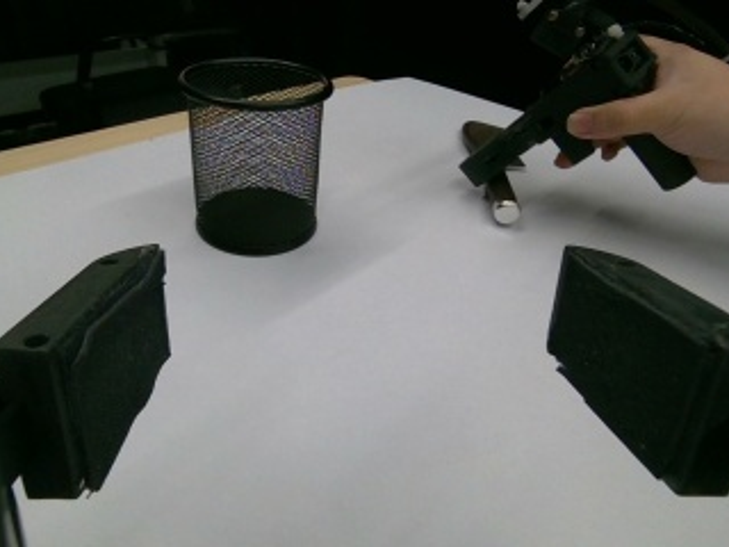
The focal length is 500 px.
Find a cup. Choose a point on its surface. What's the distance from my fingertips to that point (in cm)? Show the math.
Where the fingertips would meet: at (371, 282), depth ~ 11.2 cm
Cup: at (238, 174), depth ~ 28.4 cm
Ahead = object depth - fingertip depth = 28.4 - 11.2 = 17.2 cm
Right of the fingertips ~ -6.1 cm
Down from the fingertips ~ -5.9 cm
Straight-line distance = sqrt(ahead**2 + right**2 + down**2) = sqrt(17.2**2 + (-6.1)**2 + (-5.9)**2) = 19.2 cm
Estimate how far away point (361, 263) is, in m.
0.319
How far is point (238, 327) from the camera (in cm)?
26.4
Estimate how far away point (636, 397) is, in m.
0.082
